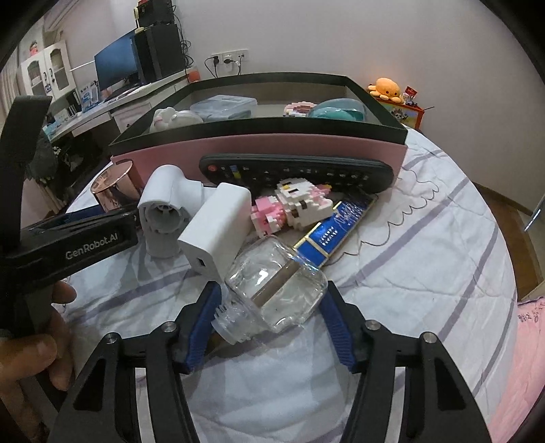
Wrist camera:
Poking the black remote so it drifts toward the rose-gold jar: left or right side, as the camera sees it?
A) left
B) right
Answer:
B) right
If the image were flipped top-to-bottom, would the rose-gold jar lie to the right or left of the black remote?
A) left
B) right
Answer:
A) left
Treating the picture as a map oriented with south at the top, which is further south: the black remote or the white charger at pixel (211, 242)?
A) the white charger
B) the black remote
Answer:
B) the black remote
